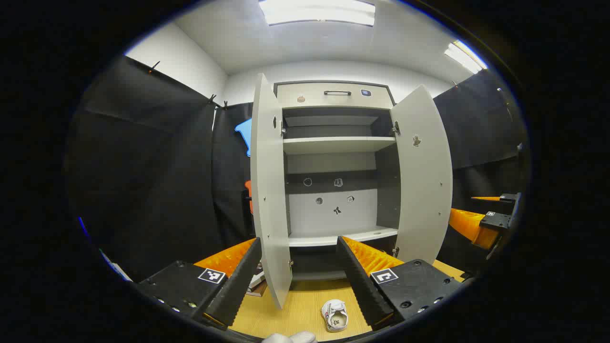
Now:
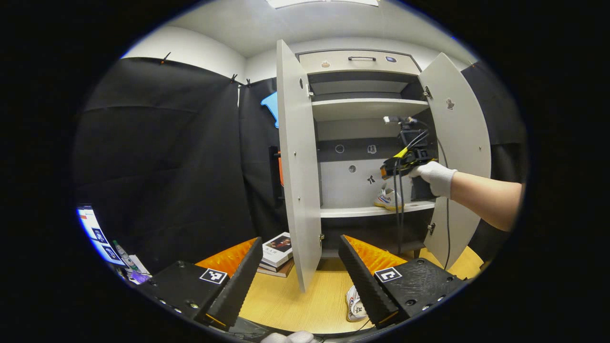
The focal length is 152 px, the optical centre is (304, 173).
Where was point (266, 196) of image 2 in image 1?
[236, 222]
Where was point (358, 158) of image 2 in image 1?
[325, 191]
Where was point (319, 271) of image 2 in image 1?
[292, 291]
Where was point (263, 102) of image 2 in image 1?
[237, 128]
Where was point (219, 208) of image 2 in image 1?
[190, 232]
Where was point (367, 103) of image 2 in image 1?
[336, 141]
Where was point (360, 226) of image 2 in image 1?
[329, 252]
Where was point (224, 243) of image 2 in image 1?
hidden
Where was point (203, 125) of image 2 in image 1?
[178, 147]
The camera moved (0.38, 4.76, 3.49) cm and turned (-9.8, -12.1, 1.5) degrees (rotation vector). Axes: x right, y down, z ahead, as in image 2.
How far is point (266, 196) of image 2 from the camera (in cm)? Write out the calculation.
In image 1: (236, 222)
Lens distortion: too large to triangulate
Estimated depth ≈ 102.4 cm
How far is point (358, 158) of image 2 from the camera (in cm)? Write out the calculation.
In image 1: (325, 191)
Lens distortion: small
Corrected for the turn = (325, 191) rotated by (9.8, 12.1, -1.5) degrees = (359, 164)
Disparity in y = 164 − 158 = 6 px, too small to triangulate
Estimated depth ≈ 68.3 cm
